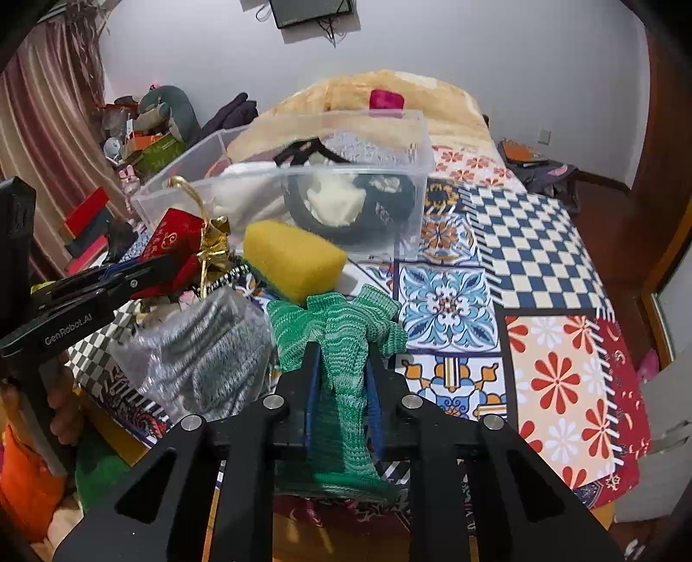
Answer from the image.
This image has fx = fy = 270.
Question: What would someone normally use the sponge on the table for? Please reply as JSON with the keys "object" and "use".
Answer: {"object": "sponge", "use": "wiping and scrubbing surfaces or dishes clean"}

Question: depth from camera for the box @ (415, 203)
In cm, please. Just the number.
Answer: 15.0

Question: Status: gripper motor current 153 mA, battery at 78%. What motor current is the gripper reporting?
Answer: The gripper is reporting a motor current of 153 mA.

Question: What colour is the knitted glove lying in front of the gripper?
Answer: Green with pale flecks

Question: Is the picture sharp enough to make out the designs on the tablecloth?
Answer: Yes, the tablecloth's tile, flower and checkered designs are clear enough to make out.

